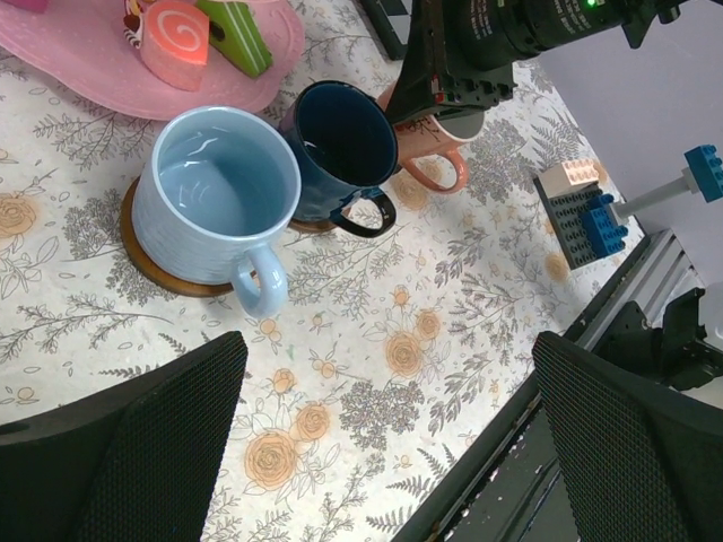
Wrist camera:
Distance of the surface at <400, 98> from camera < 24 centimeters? no
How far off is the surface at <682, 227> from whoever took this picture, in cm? 74.3 centimeters
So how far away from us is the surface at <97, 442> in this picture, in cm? 8.0 centimeters
